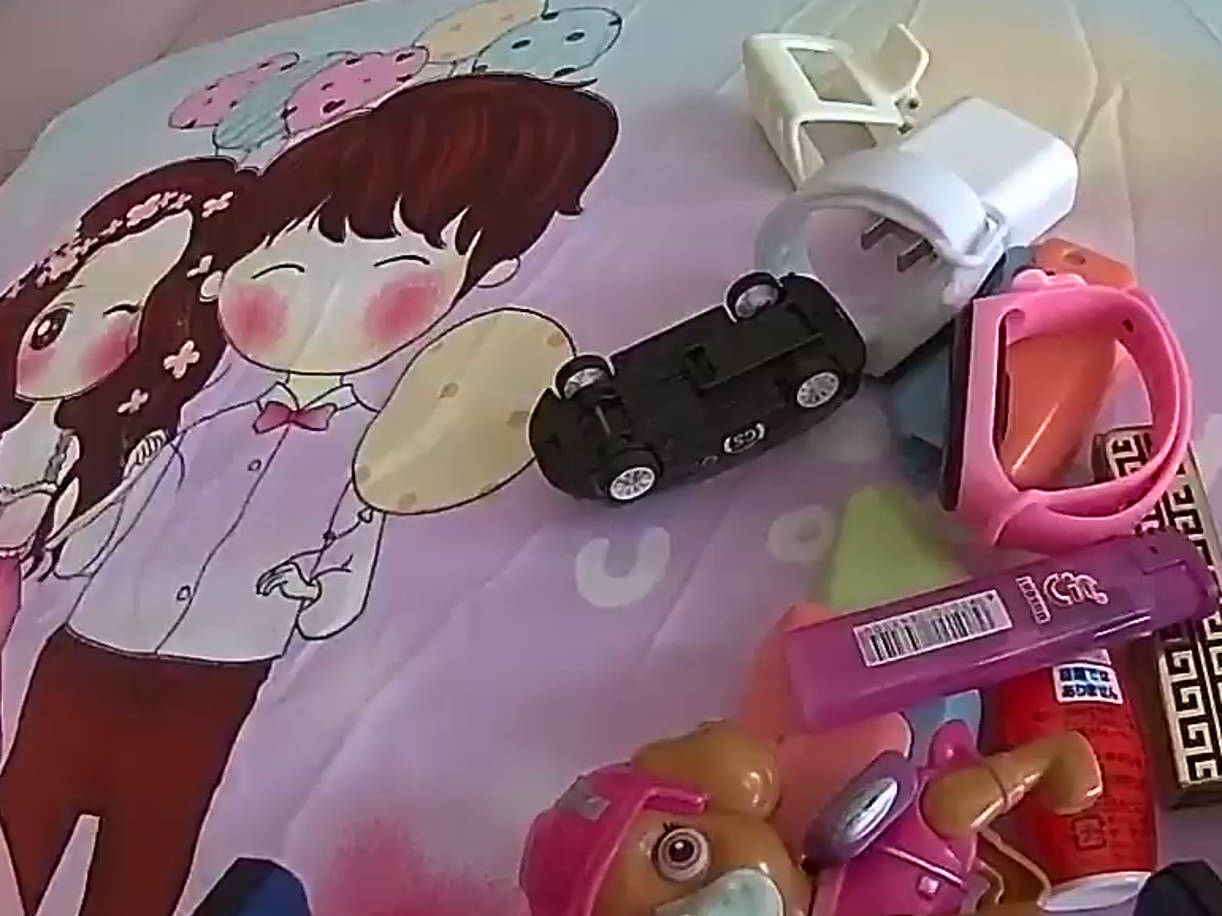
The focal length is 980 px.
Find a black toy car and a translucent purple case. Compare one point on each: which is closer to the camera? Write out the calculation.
Black toy car: pixel (698, 382), depth ≈ 20.7 cm
Translucent purple case: pixel (997, 636), depth ≈ 16.1 cm
Comparison: 16.1 < 20.7
Answer: translucent purple case
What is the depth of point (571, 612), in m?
0.209
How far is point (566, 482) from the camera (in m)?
0.206
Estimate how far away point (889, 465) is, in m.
0.216
